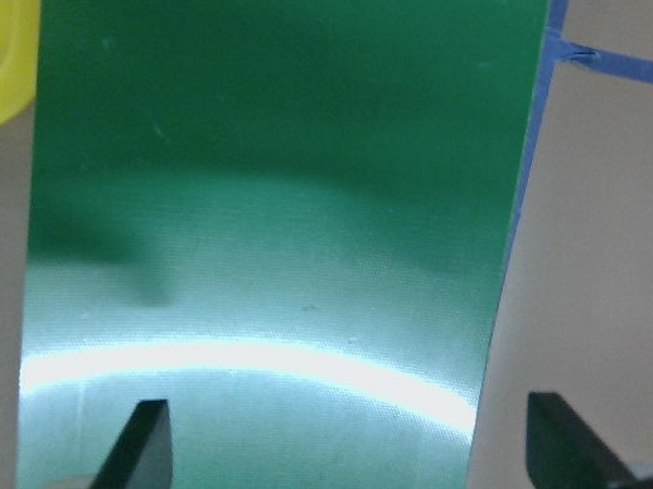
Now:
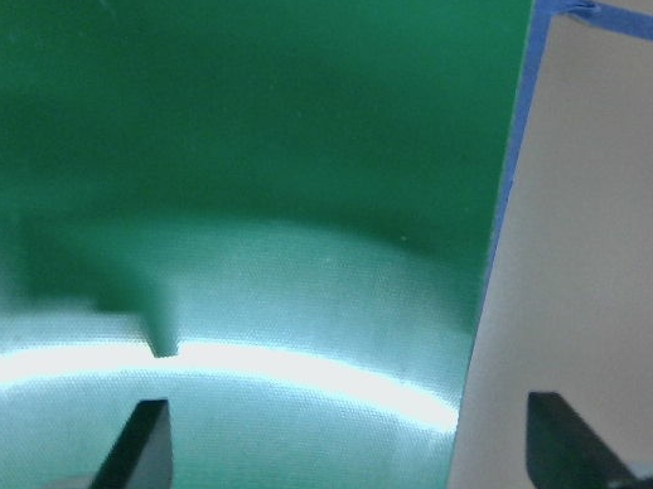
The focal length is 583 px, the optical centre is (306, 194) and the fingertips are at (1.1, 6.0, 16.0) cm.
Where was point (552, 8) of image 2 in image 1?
[556, 55]
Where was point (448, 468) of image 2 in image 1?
[466, 469]
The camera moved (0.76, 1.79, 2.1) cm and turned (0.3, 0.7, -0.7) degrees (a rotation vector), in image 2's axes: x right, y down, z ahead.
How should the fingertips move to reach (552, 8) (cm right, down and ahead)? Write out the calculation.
Same point in image 1: (556, 55)
Lens distortion: small
Corrected for the turn = (556, 55) rotated by (-0.3, -0.7, 0.7) degrees = (549, 62)
Disparity in y = 62 - 8 = 54 px
Pixels from centre = 62 - 194 = -132 px
Depth = (focal length × move down - pixels from centre × move ahead) / disparity = (583 × 1.79 - (-132) × 2.1) / 54 = (1043.57 - (-277.2)) / 54 = 1320.77 / 54 = 24.5 cm
Right of the camera = (x - centre x) × depth / focal length = (552 - 306) × 24.5 / 583 = 10.3 cm
Down from the camera = (y - centre y) × depth / focal length = (8 - 194) × 24.5 / 583 = -7.8 cm
Offset = (right, down, depth) - fingertips = (10.3, -7.8, 24.5) - (1.1, 6.0, 16.0) = (9.2, -13.8, 8.5) cm
Between the fingers? no
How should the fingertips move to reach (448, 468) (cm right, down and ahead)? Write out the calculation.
Same point in image 1: (466, 469)
Lens distortion: small
Corrected for the turn = (466, 469) rotated by (-0.3, -0.7, 0.7) degrees = (455, 474)
Disparity in x = 455 - 448 = 7 px, too small to triangulate
Depth ≈ 18.4 cm
Right of the camera = (x - centre x) × depth / focal length = (448 - 306) × 18.4 / 583 = 4.5 cm
Down from the camera = (y - centre y) × depth / focal length = (468 - 194) × 18.4 / 583 = 8.6 cm
Offset = (right, down, depth) - fingertips = (4.5, 8.6, 18.4) - (1.1, 6.0, 16.0) = (3.4, 2.6, 2.4) cm
Between the fingers? no
